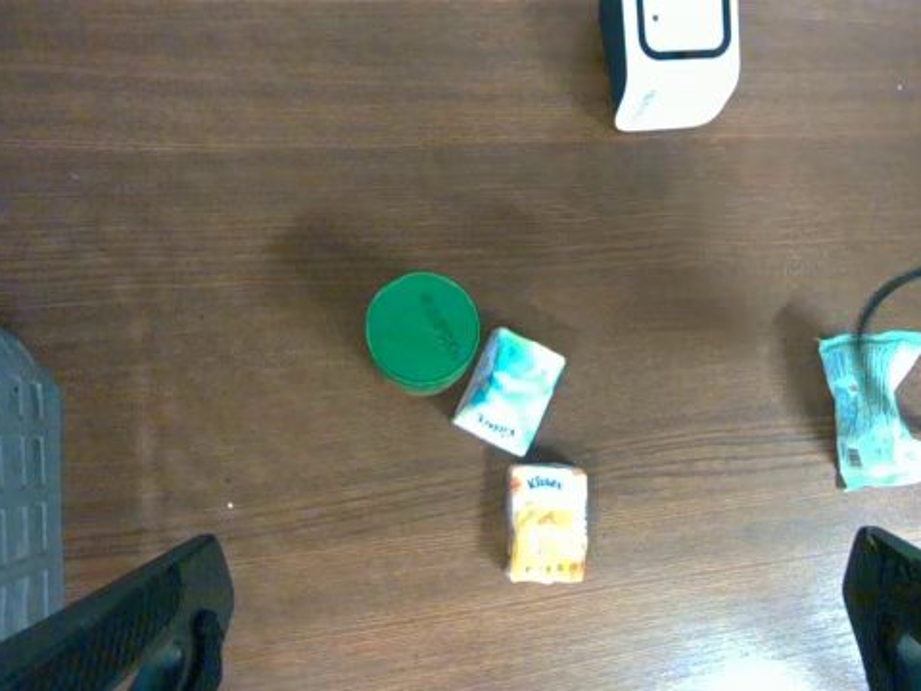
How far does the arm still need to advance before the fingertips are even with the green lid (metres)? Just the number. 0.260
